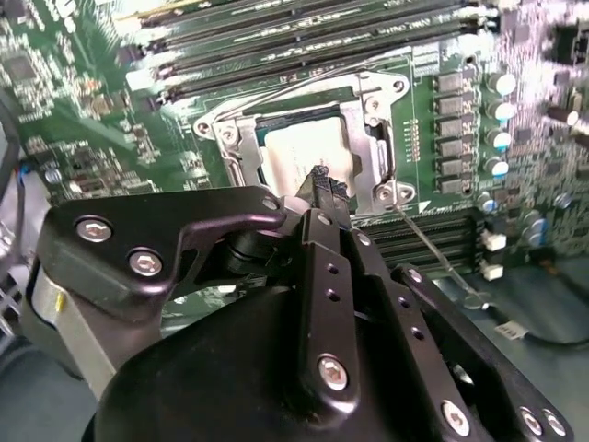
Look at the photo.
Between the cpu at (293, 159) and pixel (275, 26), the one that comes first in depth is pixel (275, 26).
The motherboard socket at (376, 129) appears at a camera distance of 173mm.
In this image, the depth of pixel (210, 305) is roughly 238mm.
